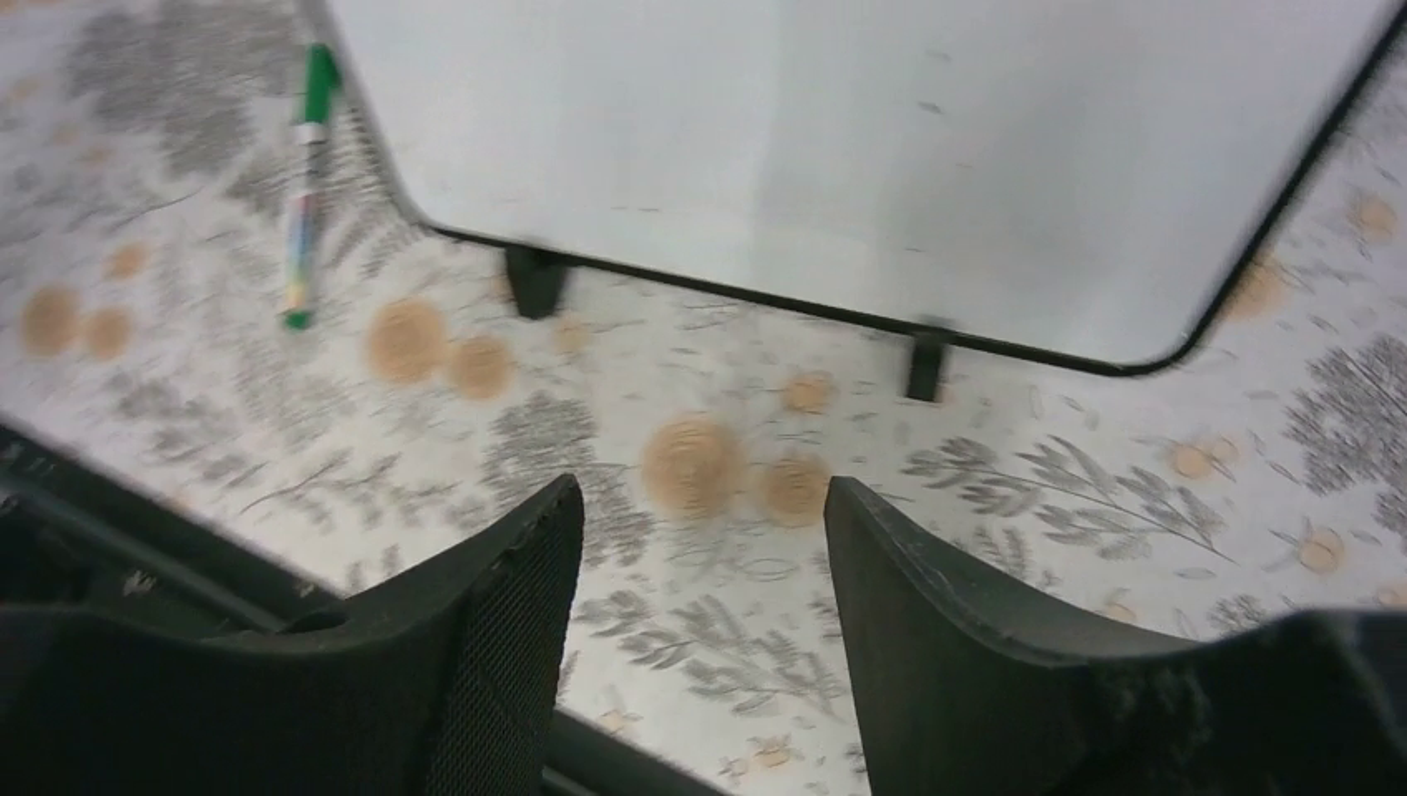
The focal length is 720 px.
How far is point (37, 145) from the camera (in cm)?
39.2
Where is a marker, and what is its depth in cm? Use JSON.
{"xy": [307, 183], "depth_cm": 34.8}
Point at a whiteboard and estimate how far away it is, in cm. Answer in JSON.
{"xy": [863, 150], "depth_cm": 20.8}
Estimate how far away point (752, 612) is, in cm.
27.5
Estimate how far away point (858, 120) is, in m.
0.202
